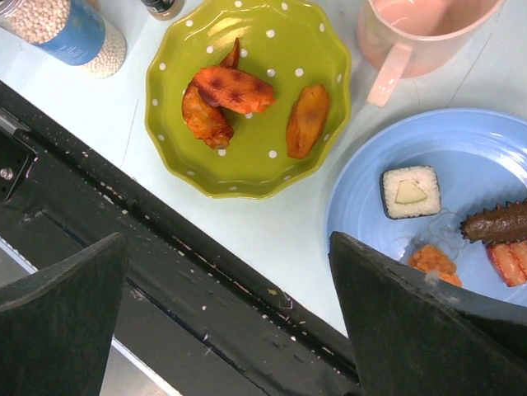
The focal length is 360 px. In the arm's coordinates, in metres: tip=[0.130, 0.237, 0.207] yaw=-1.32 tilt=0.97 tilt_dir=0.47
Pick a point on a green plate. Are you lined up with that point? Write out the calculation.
Green plate: pixel (292, 47)
Where the gripper would land if lowered vertically: (289, 228)
Error right in the picture ~ 0.006 m
Error up in the picture ~ 0.166 m
Picture right, in the arm's axes = (cos(yaw), sin(yaw)) = (cos(-1.32), sin(-1.32)) = (0.248, -0.969)
Picture up, in the arm's axes = (-sin(yaw), cos(yaw)) = (0.969, 0.248)
Move = error right * picture right + error up * picture up = 0.006 * (0.248, -0.969) + 0.166 * (0.969, 0.248) = (0.162, 0.035) m
Target = tip + move = (0.130, 0.237) + (0.162, 0.035) = (0.292, 0.272) m
Length of the move = sqrt(0.162**2 + 0.035**2) = 0.166 m
Lined up (within 0.02 m)? 0.166 >= 0.02, so no
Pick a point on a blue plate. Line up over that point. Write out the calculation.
Blue plate: pixel (499, 160)
Where the gripper would land if lowered vertically: (289, 228)
Error right in the picture ~ 0.169 m
Error up in the picture ~ 0.056 m
Picture right, in the arm's axes = (cos(yaw), sin(yaw)) = (cos(-1.32), sin(-1.32)) = (0.248, -0.969)
Picture up, in the arm's axes = (-sin(yaw), cos(yaw)) = (0.969, 0.248)
Move = error right * picture right + error up * picture up = 0.169 * (0.248, -0.969) + 0.056 * (0.969, 0.248) = (0.096, -0.150) m
Target = tip + move = (0.130, 0.237) + (0.096, -0.150) = (0.226, 0.087) m
Length of the move = sqrt(0.096**2 + (-0.150)**2) = 0.178 m
Already lined up (within 0.02 m)? 0.178 >= 0.02, so no
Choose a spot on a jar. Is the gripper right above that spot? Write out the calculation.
Jar: pixel (60, 25)
Where the gripper would land if lowered vertically: (289, 228)
Error right in the picture ~ -0.175 m
Error up in the picture ~ 0.169 m
Picture right, in the arm's axes = (cos(yaw), sin(yaw)) = (cos(-1.32), sin(-1.32)) = (0.248, -0.969)
Picture up, in the arm's axes = (-sin(yaw), cos(yaw)) = (0.969, 0.248)
Move = error right * picture right + error up * picture up = -0.175 * (0.248, -0.969) + 0.169 * (0.969, 0.248) = (0.120, 0.211) m
Target = tip + move = (0.130, 0.237) + (0.120, 0.211) = (0.250, 0.448) m
Length of the move = sqrt(0.120**2 + 0.211**2) = 0.243 m
Lined up (within 0.02 m)? 0.243 >= 0.02, so no
